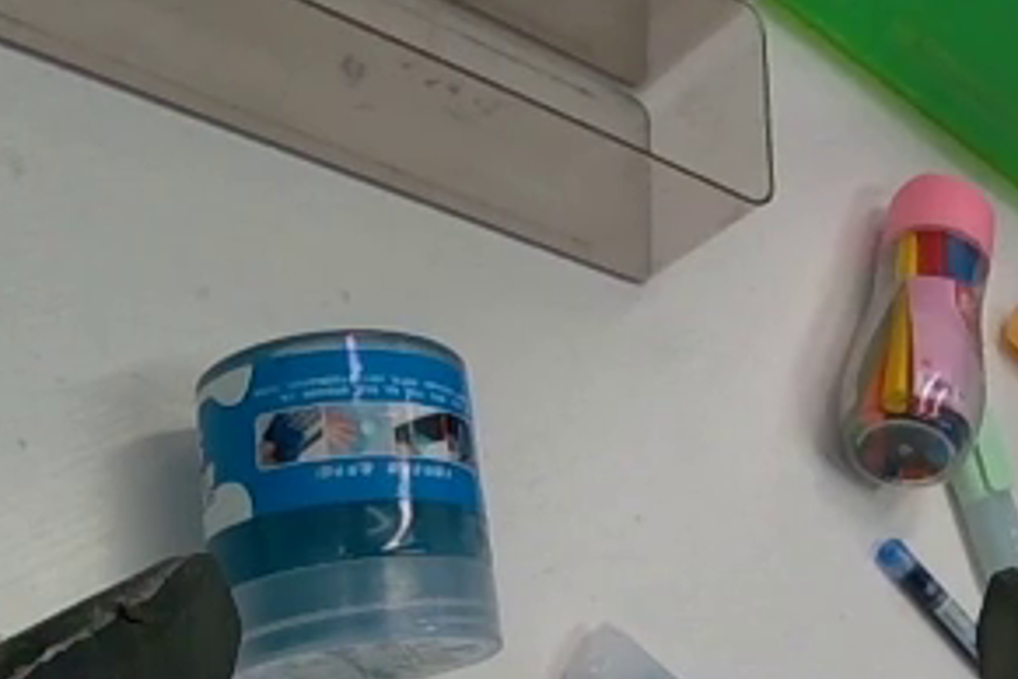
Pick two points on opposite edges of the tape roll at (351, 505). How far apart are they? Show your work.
Actual size ≈ 6.2 cm
Opposite edges: (203, 525), (484, 496)
Size in the image = √((484 - 203)² + (525 - 496)²) = 282 px
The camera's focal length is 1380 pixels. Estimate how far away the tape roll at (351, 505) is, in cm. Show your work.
Depth = focal length · actual size / size in the image = 1380 · 6.2 / 282 = 30.3 cm
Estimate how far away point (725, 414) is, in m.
0.460
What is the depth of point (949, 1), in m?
0.634
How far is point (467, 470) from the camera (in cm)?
31.6
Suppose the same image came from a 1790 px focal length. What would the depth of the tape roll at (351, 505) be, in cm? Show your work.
Depth = focal length · actual size / size in the image = 1790 · 6.2 / 282 = 39.4 cm
